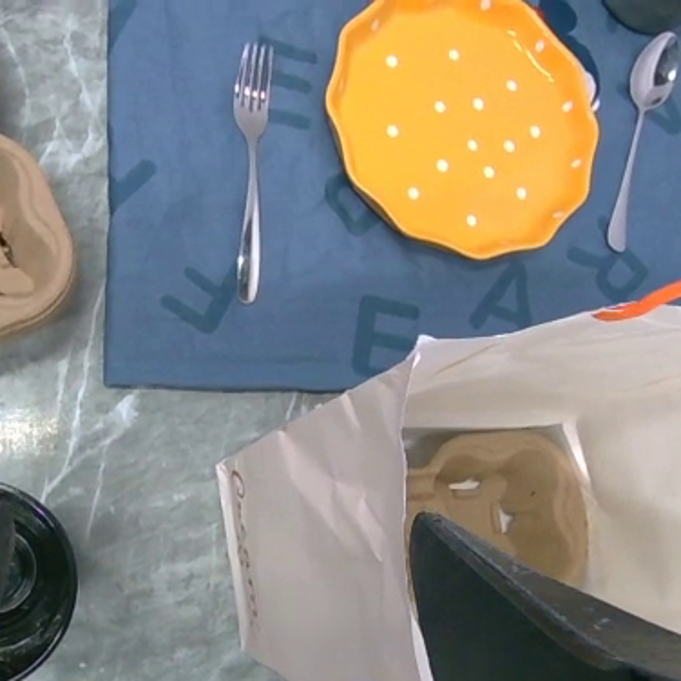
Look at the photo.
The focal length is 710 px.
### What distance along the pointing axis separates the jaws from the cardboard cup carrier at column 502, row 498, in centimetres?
Approx. 18.1 centimetres.

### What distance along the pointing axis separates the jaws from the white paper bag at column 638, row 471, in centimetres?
Approx. 15.2 centimetres.

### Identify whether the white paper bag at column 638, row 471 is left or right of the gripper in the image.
Right.

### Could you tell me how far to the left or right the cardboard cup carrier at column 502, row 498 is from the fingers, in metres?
Right: 0.174 metres.

